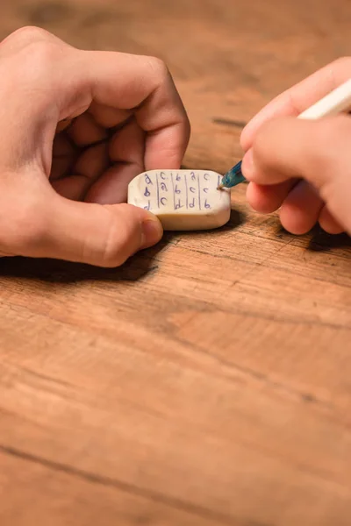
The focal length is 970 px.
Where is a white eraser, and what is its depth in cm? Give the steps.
Position in the image: (182, 198)
Endpoints: (128, 188), (230, 208)
Apparent size = √((230 − 128)² + (208 − 188)²) = 104 px
True size ≈ 3.9 cm
Depth = focal length × true size ÷ apparent size = 970 × 3.9 ÷ 104 = 36.4 cm
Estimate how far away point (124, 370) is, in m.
0.32
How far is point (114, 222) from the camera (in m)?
0.34
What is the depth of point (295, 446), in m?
0.29
